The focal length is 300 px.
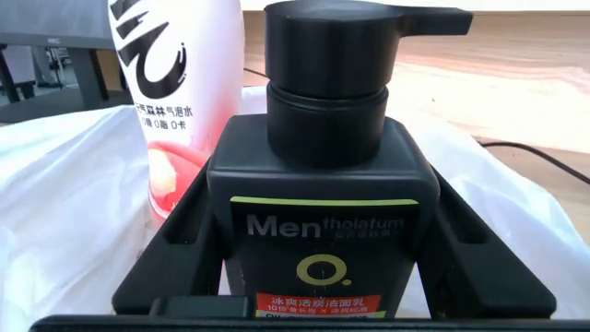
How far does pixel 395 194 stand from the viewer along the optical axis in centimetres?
8.2

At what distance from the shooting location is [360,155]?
0.084m

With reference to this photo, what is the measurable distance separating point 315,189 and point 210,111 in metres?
0.096

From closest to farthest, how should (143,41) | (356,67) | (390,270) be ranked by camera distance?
1. (356,67)
2. (390,270)
3. (143,41)

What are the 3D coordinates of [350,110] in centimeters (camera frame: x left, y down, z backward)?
(-1.4, -1.4, -7.5)

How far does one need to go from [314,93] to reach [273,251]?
4.9 centimetres

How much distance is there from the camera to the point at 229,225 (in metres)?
0.089

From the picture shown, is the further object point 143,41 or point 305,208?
point 143,41

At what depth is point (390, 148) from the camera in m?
0.093

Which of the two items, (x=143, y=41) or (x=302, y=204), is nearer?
(x=302, y=204)

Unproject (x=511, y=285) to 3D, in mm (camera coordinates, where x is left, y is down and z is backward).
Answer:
(-49, 27, -68)

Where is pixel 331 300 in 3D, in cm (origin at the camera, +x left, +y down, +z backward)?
(-1.3, 4.6, -10.3)

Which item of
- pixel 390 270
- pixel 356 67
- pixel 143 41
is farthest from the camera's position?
pixel 143 41

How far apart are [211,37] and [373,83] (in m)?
0.097

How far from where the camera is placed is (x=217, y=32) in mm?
141

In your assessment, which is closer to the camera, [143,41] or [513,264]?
[513,264]

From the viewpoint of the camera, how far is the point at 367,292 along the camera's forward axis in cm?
10.2

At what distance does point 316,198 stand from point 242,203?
20 millimetres

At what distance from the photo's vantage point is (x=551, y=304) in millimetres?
64

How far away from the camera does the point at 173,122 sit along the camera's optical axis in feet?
0.502

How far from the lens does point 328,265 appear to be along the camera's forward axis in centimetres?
9.5
